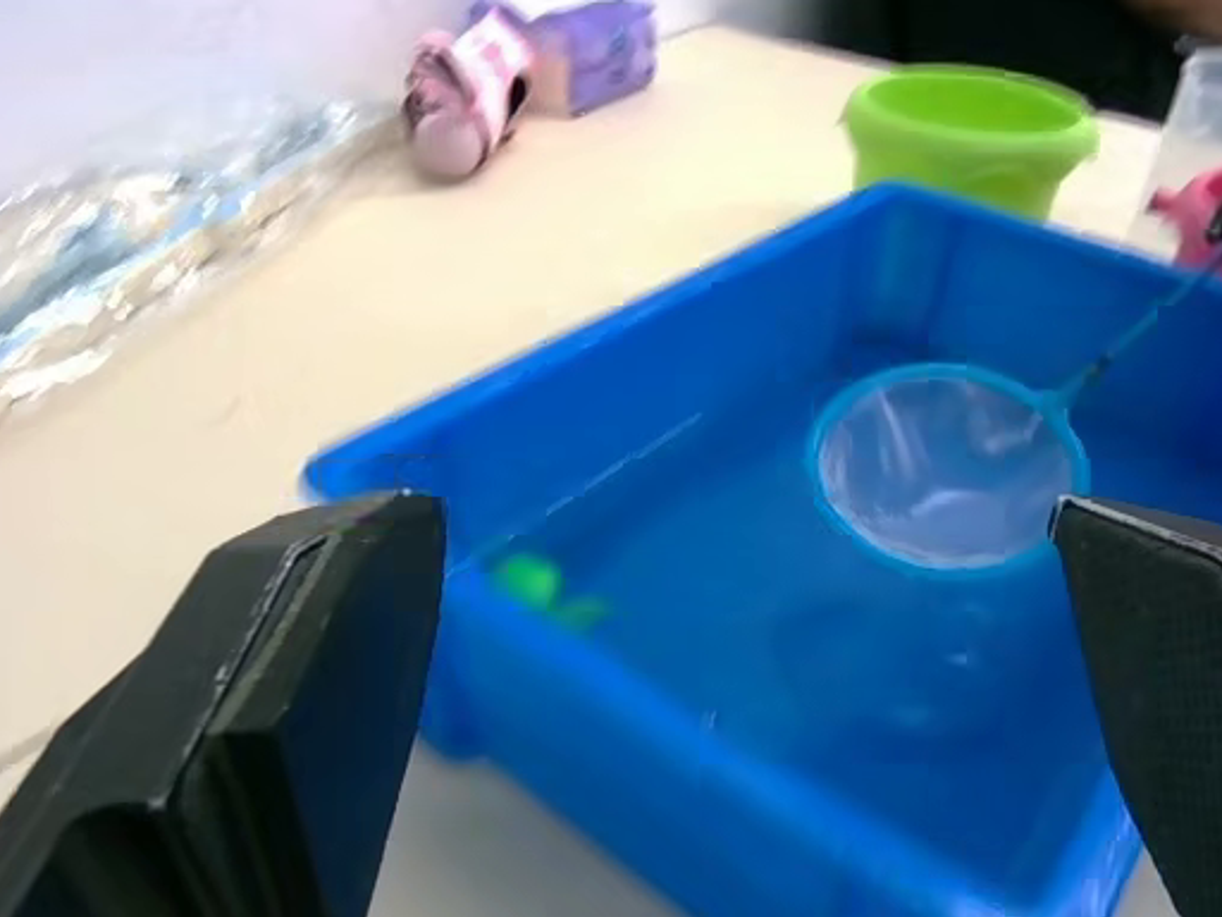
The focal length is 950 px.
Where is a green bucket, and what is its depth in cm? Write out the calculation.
Position in the image: (903, 130)
Edge pixels: (845, 112), (1089, 157)
Span in pixels = sqrt((1089 - 845)**2 + (157 - 112)**2) = 248 px
Physical span ~ 11.4 cm
Distance from the camera = focal length * physical span / span in pixels = 950 * 11.4 / 248 = 43.7 cm
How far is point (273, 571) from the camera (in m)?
0.069
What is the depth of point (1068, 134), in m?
0.427
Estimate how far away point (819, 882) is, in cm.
17.1
